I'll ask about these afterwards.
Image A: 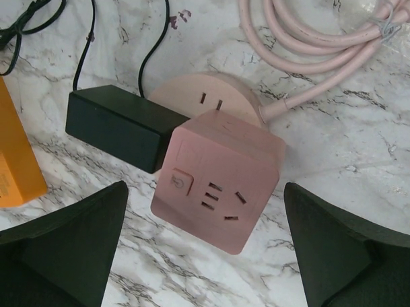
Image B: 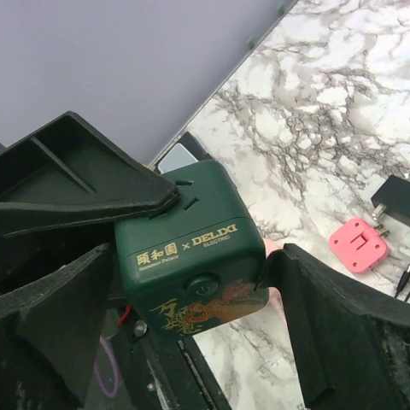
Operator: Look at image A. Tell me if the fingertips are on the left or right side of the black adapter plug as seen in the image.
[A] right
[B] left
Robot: [A]
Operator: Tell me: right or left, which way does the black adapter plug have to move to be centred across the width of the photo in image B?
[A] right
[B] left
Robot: [B]
